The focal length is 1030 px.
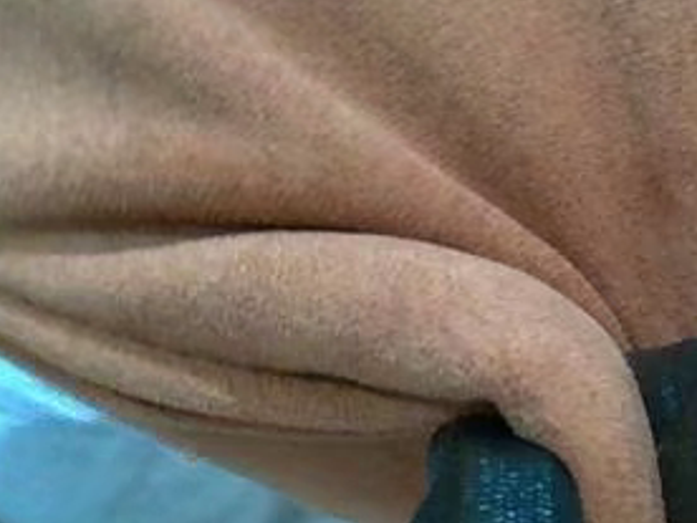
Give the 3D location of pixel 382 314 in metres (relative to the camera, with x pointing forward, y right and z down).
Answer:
(0.080, 0.003, 0.004)

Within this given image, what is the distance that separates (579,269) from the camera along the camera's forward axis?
0.09 meters

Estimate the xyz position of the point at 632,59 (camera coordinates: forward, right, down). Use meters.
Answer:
(0.095, 0.027, -0.019)

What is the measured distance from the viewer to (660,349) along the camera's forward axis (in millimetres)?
79

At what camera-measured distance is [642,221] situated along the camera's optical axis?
93 millimetres

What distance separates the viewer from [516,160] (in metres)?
0.09

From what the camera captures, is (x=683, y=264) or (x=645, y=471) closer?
(x=645, y=471)

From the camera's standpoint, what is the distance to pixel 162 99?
98 millimetres

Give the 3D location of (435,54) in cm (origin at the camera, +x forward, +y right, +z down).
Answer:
(9.5, 0.8, -1.9)

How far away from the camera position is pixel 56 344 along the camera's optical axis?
10.2 centimetres

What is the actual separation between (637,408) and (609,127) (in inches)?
1.30

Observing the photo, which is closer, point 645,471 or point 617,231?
point 645,471

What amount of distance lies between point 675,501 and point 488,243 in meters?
0.03

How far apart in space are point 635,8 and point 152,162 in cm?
4.7

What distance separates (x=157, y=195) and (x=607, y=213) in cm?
4.1

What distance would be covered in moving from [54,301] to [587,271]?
50mm

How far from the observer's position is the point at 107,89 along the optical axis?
10.0 cm

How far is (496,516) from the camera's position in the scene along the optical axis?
0.212 ft

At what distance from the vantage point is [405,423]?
3.31 inches

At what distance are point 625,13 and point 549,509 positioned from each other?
0.05m

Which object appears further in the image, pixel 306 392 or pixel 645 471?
pixel 306 392
